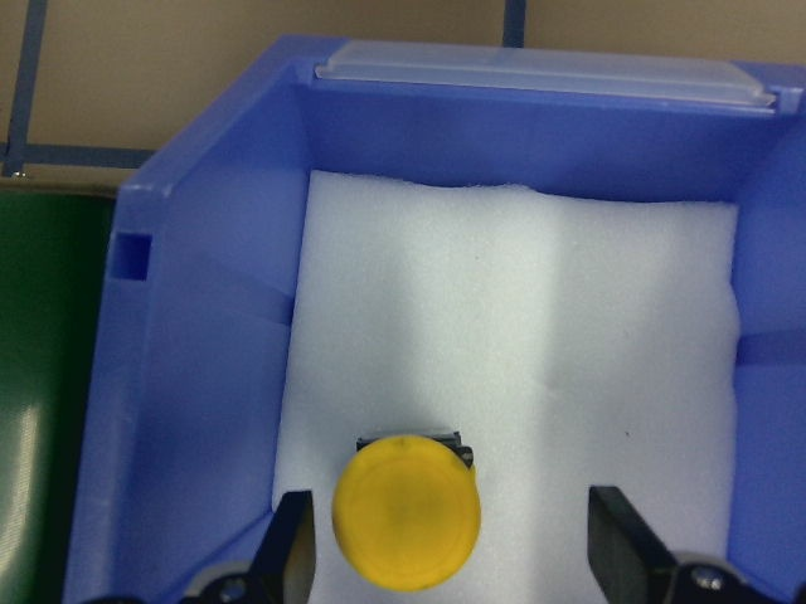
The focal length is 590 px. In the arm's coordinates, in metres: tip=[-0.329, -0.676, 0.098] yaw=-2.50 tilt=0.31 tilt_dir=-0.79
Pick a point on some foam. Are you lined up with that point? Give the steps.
Foam: at (561, 330)
Where the gripper would land: (448, 512)
Offset right in the image ~ 0.047 m
Offset up in the image ~ 0.057 m
Image right, in the arm's axes = (cos(yaw), sin(yaw)) = (cos(-2.50), sin(-2.50)) = (-0.801, -0.598)
Image up, in the arm's axes = (-sin(yaw), cos(yaw)) = (0.598, -0.801)
Move = offset right * image right + offset up * image up = 0.047 * (-0.801, -0.598) + 0.057 * (0.598, -0.801) = (-0.004, -0.074) m
Goal = tip + move = (-0.329, -0.676) + (-0.004, -0.074) = (-0.333, -0.750) m
Distance to move = sqrt((-0.004)**2 + (-0.074)**2) = 0.074 m
Lined up (within 0.02 m)? 0.074 >= 0.02, so no
